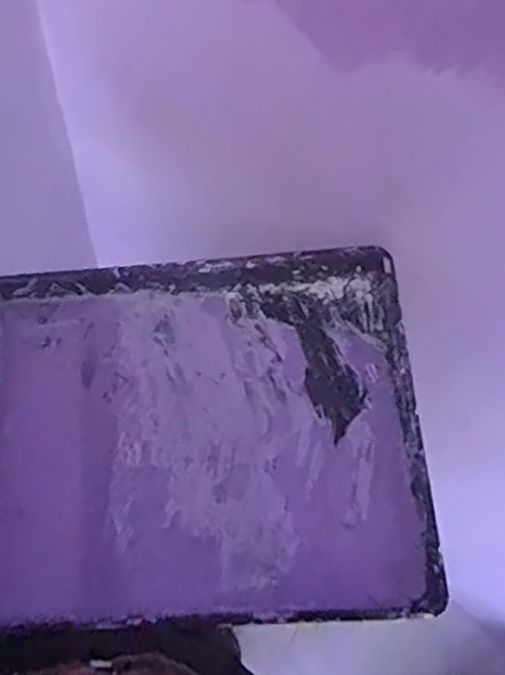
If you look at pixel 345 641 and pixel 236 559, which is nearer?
pixel 236 559

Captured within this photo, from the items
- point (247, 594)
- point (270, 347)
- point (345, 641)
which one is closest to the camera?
point (247, 594)

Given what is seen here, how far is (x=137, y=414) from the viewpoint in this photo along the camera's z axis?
0.562m

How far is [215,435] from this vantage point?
0.550 m

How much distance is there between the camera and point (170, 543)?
0.524 meters

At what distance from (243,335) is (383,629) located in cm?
91.6

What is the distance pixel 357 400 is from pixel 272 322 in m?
0.095

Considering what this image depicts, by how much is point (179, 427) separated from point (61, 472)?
0.105m

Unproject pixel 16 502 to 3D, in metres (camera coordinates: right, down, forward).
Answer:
(-0.192, 0.135, 0.552)

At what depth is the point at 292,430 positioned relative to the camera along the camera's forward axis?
0.545m

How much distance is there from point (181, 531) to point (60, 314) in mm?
214

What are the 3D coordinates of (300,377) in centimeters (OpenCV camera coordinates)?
(3.9, 3.2, 56.1)

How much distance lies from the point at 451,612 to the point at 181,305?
0.923 meters

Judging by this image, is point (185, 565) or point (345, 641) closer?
point (185, 565)

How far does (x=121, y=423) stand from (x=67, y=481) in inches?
2.49

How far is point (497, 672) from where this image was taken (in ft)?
3.942

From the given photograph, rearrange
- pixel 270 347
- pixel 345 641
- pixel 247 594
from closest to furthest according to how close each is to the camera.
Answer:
pixel 247 594, pixel 270 347, pixel 345 641

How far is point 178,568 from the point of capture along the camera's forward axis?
516 millimetres

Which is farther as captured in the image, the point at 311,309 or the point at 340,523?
the point at 311,309

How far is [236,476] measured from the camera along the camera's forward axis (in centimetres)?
53.7

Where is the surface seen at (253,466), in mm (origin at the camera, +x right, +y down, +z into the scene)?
(0, 100, 538)

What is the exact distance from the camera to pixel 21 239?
559mm

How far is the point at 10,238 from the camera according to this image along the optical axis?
553mm
